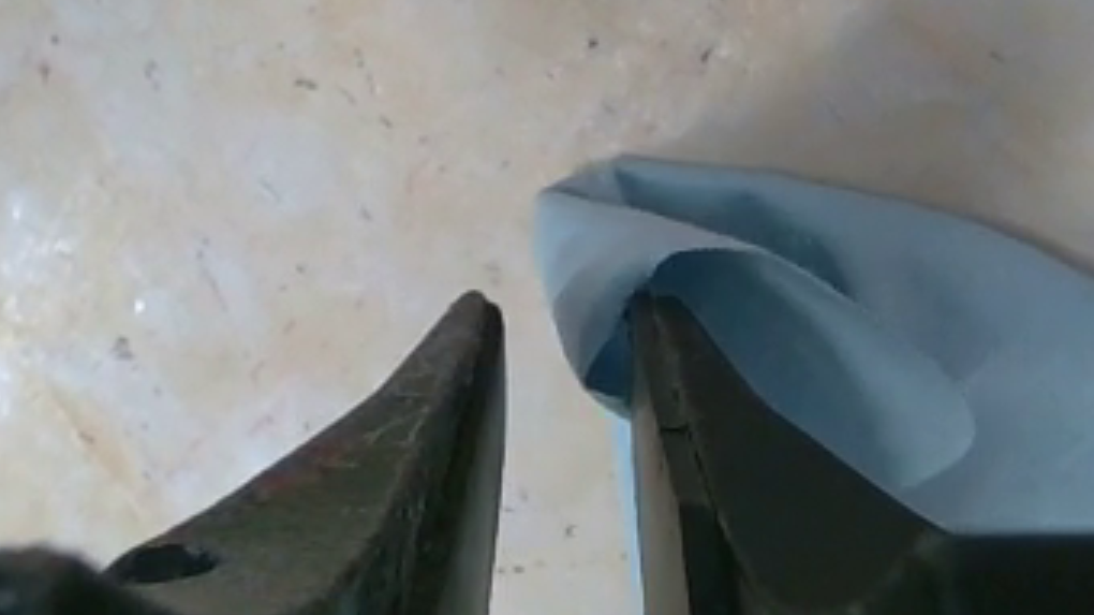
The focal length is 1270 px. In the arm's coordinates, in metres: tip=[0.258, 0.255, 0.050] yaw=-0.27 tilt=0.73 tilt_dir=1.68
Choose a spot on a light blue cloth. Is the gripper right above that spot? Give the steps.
Light blue cloth: at (1015, 394)
Going straight down, the gripper lands at: (598, 292)
Error right in the picture ≈ 0.051 m
Error up in the picture ≈ -0.015 m
Picture right, in the arm's axes = (cos(yaw), sin(yaw)) = (cos(-0.27), sin(-0.27)) = (0.964, -0.267)
Picture up, in the arm's axes = (-sin(yaw), cos(yaw)) = (0.267, 0.964)
Move = error right × picture right + error up × picture up = 0.051 × (0.964, -0.267) + (-0.015) × (0.267, 0.964) = (0.045, -0.028) m
New position = tip + move = (0.258, 0.255) + (0.045, -0.028) = (0.303, 0.227) m
Distance to move = √(0.045² + (-0.028)²) = 0.053 m
Lined up (within 0.02 m)? 0.053 ≥ 0.02, so no
